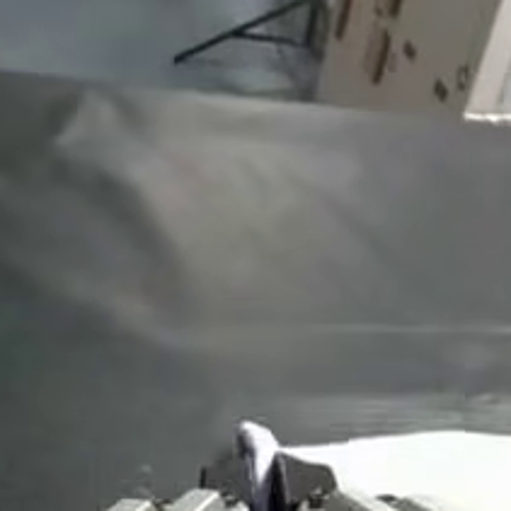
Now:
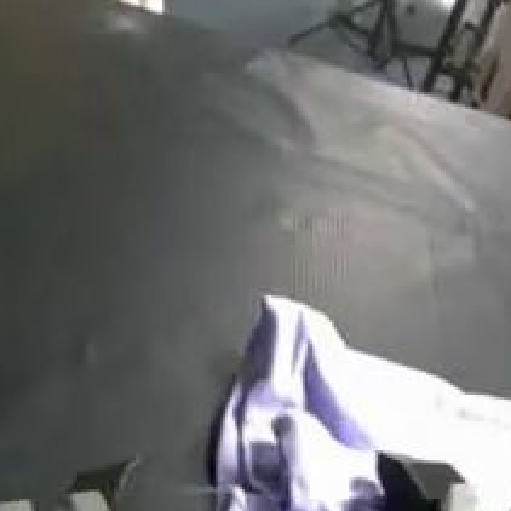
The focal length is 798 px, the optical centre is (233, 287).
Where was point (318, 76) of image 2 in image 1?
[172, 121]
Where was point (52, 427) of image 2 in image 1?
out of view
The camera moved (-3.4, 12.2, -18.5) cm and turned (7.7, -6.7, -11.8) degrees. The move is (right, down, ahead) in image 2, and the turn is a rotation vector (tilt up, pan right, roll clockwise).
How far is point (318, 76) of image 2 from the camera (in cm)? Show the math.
Same point in image 1: (172, 121)
Lens distortion: small
Without the rotation = (172, 121) rotated by (-7.7, 6.7, 11.8) degrees = (289, 231)
Parallax in y = 231 - 76 = 155 px
Pixels from centre = 231 - 287 = -56 px
Depth = (focal length * move down - pixels from centre * move ahead) / parallax = (798 * 12.2 - (-56) * (-18.5)) / 155 = (9735.6 - 1036) / 155 = 8699.6 / 155 = 56.1 cm
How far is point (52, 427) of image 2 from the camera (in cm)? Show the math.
Same point in image 1: out of view, so can't triangulate
Estimated depth ≈ 24.2 cm
